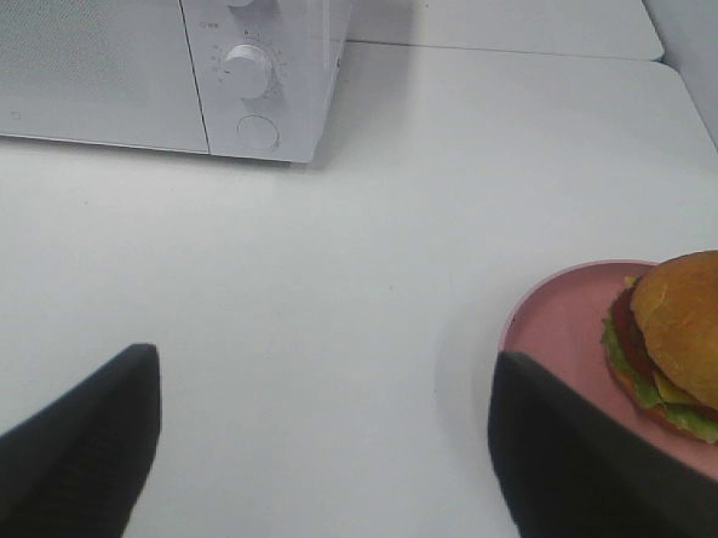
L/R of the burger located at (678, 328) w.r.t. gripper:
right
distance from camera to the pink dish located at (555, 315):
400 millimetres
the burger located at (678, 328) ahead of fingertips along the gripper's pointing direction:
164 millimetres
